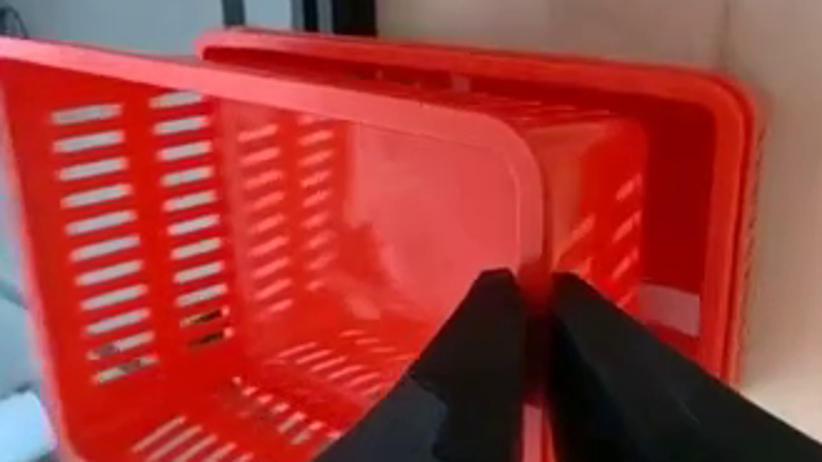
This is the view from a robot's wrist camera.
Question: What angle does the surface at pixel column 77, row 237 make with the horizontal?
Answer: 87 degrees

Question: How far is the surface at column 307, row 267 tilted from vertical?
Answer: 57 degrees

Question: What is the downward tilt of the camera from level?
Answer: 45 degrees

